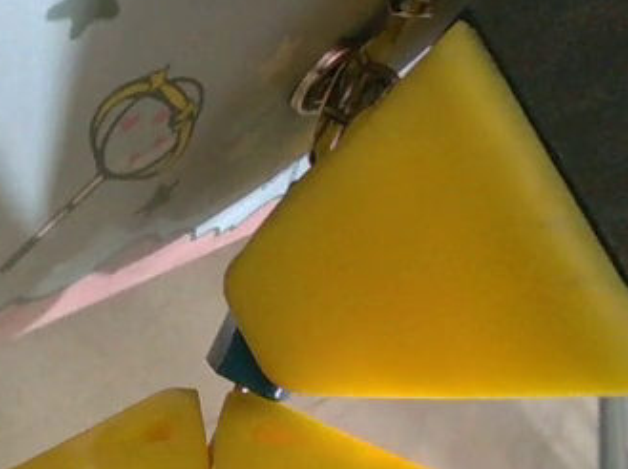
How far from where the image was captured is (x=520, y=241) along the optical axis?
66mm

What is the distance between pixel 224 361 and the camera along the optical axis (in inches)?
3.60

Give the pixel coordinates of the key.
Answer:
(382, 46)

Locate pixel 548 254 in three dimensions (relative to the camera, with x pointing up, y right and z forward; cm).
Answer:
(-0.1, 1.9, 6.6)

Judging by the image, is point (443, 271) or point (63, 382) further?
point (63, 382)

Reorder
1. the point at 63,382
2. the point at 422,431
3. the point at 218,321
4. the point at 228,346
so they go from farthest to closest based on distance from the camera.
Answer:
the point at 422,431, the point at 218,321, the point at 63,382, the point at 228,346

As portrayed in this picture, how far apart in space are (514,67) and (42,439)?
106mm

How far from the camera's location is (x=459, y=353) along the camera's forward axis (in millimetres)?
72

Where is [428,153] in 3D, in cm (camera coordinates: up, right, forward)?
(0.7, 1.0, 6.8)

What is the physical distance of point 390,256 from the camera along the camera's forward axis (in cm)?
7.3

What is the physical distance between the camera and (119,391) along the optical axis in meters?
0.152

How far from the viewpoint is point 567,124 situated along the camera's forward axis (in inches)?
2.58

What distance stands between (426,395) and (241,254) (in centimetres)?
2.4

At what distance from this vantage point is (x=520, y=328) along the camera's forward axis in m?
0.069

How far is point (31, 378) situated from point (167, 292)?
1.84 inches

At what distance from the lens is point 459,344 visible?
72 mm

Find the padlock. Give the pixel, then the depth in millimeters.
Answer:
(249, 359), 92 millimeters
